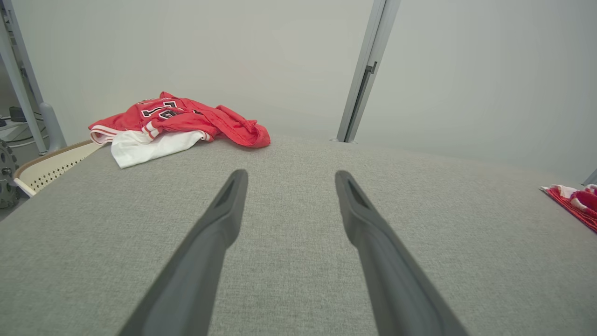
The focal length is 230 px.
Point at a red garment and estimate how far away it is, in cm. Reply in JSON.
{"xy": [160, 115], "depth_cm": 37.2}
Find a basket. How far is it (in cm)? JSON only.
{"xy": [42, 169], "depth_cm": 62.1}
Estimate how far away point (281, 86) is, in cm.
69.5
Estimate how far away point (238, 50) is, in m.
0.642
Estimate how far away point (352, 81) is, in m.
0.694
